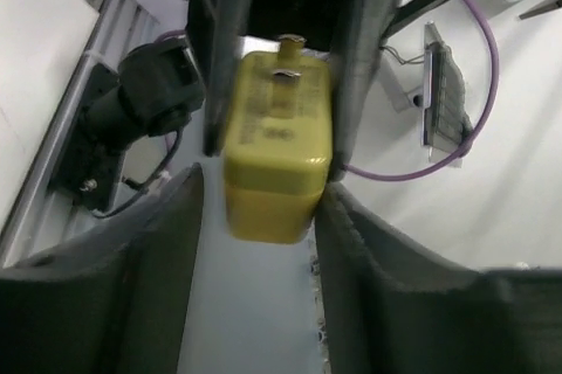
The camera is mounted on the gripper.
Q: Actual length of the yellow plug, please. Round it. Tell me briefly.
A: At its longest, the yellow plug measures roughly 5 centimetres.
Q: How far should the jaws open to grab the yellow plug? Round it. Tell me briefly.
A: The width across the yellow plug works out to 3 centimetres.
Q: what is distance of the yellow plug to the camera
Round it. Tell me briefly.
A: The depth of the yellow plug is 11 centimetres.
